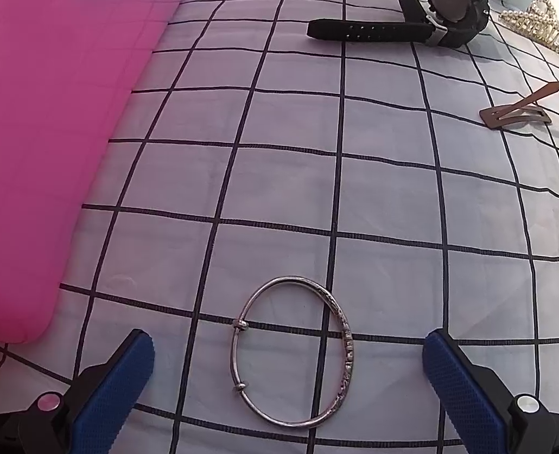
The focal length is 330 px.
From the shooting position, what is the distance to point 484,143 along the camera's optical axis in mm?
149

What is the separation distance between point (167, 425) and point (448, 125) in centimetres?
18.7

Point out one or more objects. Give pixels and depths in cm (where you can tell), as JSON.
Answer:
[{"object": "engraved silver bangle", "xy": [293, 353]}, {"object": "checked cloth", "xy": [397, 180], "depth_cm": 13.9}]

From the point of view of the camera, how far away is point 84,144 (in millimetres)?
129

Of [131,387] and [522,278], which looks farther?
[522,278]

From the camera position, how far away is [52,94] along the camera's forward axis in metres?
0.096

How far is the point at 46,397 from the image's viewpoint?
0.062 m

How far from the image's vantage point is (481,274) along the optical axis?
4.69 inches

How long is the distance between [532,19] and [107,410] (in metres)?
0.391

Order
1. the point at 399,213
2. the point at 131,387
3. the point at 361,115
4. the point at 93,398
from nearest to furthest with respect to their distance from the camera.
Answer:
1. the point at 93,398
2. the point at 131,387
3. the point at 399,213
4. the point at 361,115

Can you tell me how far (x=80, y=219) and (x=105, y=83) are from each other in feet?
0.218

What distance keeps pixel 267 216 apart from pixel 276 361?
5.7cm

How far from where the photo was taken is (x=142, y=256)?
126 mm

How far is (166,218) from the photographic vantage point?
0.439 ft

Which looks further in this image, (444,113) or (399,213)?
(444,113)

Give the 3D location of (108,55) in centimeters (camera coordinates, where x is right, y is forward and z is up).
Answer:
(-8.3, 13.1, 8.4)

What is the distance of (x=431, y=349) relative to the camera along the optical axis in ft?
0.327

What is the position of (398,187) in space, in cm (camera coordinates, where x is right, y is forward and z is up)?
(5.2, 13.8, 1.8)
